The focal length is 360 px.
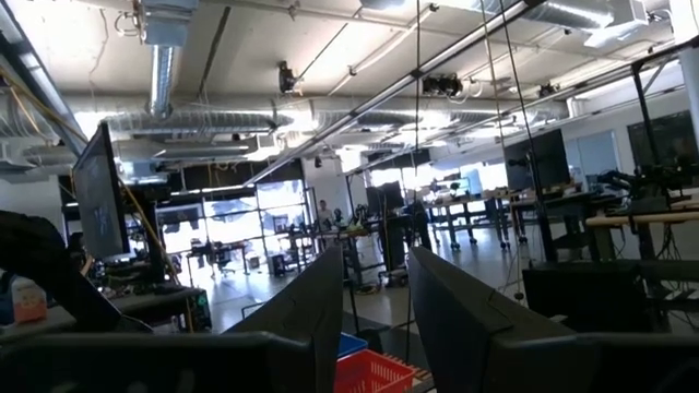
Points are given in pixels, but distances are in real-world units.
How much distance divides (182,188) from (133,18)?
2.525 metres

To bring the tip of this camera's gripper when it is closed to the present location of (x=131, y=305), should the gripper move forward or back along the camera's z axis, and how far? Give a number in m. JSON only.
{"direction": "forward", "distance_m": 0.977}

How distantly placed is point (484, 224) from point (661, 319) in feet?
9.239

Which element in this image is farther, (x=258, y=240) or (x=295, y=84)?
(x=258, y=240)

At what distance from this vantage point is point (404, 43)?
12.180 feet

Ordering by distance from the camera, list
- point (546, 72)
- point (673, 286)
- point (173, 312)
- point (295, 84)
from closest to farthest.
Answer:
point (173, 312), point (673, 286), point (295, 84), point (546, 72)

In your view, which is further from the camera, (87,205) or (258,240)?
(258,240)

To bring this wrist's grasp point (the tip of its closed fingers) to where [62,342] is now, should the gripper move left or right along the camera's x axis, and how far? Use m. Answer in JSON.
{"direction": "left", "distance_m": 0.038}

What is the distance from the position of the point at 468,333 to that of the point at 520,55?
16.078ft

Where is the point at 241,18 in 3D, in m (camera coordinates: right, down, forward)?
(-0.879, -1.522, 2.949)

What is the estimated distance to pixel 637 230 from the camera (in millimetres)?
2164

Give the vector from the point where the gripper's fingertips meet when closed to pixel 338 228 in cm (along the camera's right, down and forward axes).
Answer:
(-13.3, 40.0, 491.3)

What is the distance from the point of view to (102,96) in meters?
3.633

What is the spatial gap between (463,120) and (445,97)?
0.462 m

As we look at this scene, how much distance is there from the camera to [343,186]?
5227 mm

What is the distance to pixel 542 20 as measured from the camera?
299.0 cm

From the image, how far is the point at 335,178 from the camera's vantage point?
5.231 metres

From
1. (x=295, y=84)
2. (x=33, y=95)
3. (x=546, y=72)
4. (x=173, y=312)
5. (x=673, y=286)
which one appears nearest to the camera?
(x=173, y=312)

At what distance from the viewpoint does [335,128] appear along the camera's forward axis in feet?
15.591

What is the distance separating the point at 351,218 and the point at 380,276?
946 millimetres

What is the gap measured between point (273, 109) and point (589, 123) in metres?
4.340

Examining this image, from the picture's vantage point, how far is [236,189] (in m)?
4.957

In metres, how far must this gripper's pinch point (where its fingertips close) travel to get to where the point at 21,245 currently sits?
0.585

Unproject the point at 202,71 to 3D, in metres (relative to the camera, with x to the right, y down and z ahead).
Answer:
(-1.486, -1.318, 3.627)

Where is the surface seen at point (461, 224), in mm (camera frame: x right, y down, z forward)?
(1602, 351, 4932)

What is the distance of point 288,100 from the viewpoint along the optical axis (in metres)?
4.478
